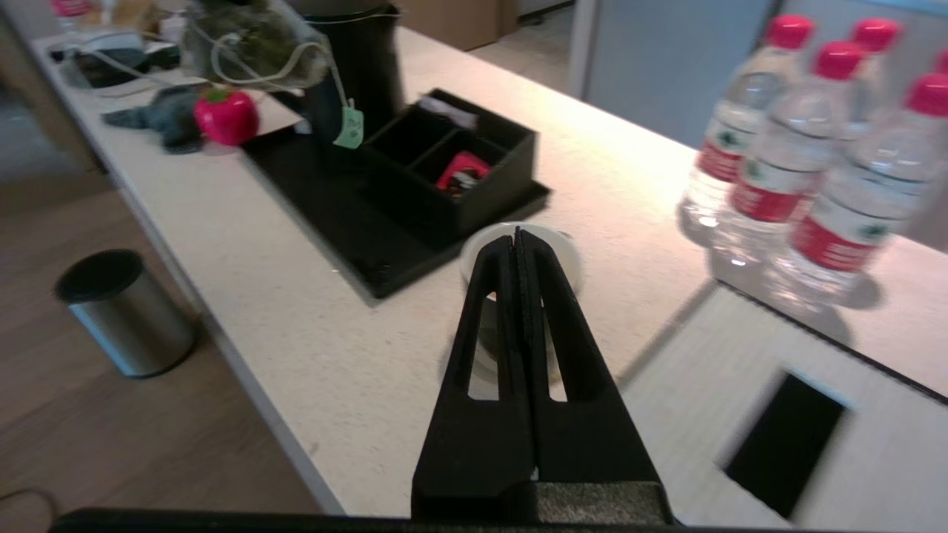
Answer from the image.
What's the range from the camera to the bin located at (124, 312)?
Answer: Around 128.8 cm.
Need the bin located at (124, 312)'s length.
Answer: Around 39.7 cm, longest side.
